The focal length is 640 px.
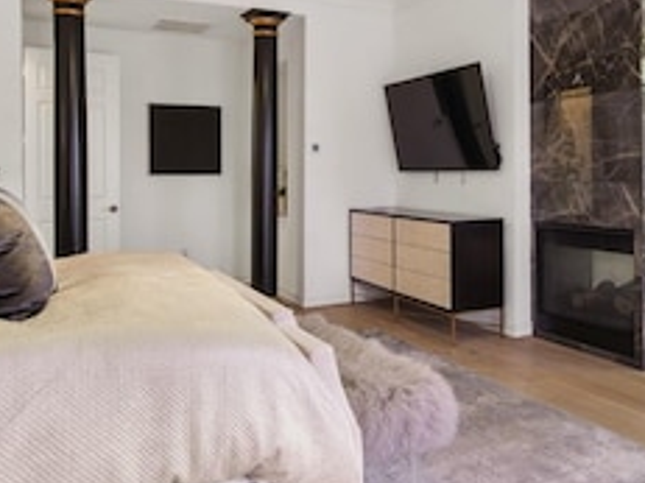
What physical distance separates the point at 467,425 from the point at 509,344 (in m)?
1.38

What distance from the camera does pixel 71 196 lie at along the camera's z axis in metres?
4.45

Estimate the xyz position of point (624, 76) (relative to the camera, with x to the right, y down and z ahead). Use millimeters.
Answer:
(1732, -950, 3387)

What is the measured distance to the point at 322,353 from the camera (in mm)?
1614

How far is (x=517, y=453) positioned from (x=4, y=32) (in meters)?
3.82

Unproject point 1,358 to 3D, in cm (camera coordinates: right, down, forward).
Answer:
(-59, 20, 133)

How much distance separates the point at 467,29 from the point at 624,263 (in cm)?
201

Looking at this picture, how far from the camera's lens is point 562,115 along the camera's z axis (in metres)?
3.85

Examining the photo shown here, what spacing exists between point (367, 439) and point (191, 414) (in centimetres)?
75

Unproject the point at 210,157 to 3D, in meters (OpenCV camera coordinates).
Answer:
(-1.00, -0.85, 6.18)

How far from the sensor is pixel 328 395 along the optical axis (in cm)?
152

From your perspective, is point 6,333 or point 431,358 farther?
point 431,358

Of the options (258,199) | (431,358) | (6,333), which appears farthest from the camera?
(258,199)

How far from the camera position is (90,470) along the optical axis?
1.32 meters

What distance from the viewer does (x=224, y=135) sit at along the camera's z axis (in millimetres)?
6237

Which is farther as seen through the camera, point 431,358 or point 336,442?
point 431,358

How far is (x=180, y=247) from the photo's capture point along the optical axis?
20.4 ft

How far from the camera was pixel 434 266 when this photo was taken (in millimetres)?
4357

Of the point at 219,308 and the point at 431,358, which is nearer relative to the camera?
the point at 219,308

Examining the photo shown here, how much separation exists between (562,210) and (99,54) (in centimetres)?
409

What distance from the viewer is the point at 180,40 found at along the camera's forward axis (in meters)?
5.95

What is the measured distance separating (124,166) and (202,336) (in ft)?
15.9

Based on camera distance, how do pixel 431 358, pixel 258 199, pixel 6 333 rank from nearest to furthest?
pixel 6 333 < pixel 431 358 < pixel 258 199
